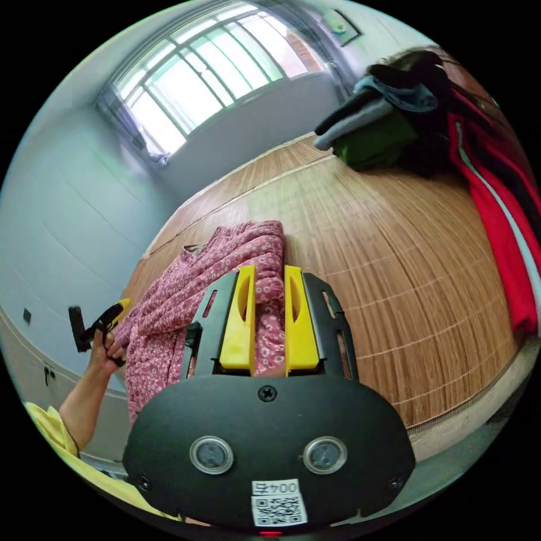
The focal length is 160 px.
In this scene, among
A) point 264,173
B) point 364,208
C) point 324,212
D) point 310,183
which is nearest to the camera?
point 364,208

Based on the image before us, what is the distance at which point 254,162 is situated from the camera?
1.058m

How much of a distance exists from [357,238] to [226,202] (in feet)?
2.220

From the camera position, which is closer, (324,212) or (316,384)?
(316,384)

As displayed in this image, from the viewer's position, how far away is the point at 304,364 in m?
0.061

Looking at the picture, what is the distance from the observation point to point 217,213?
69.5cm

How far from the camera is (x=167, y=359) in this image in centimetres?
28.1

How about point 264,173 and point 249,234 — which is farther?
point 264,173

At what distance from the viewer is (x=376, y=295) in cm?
20.1

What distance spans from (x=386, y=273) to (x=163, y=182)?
9.349 ft

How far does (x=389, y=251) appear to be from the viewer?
22.4 centimetres

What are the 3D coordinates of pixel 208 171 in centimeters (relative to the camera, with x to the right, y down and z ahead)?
(-86.9, -141.4, 177.9)

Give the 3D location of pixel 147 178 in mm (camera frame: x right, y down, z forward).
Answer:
(-1803, -1402, 1592)

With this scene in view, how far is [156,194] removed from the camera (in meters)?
1.747

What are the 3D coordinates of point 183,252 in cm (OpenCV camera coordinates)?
(-32.7, -8.6, 52.9)

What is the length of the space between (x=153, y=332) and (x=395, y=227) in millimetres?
605

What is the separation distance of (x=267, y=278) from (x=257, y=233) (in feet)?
0.387

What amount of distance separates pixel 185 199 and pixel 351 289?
105.85 inches

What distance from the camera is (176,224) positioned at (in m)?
1.060

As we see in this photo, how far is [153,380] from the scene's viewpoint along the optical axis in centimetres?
26.1

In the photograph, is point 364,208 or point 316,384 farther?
point 364,208

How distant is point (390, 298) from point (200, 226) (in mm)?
797

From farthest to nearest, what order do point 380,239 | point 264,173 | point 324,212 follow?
point 264,173, point 324,212, point 380,239
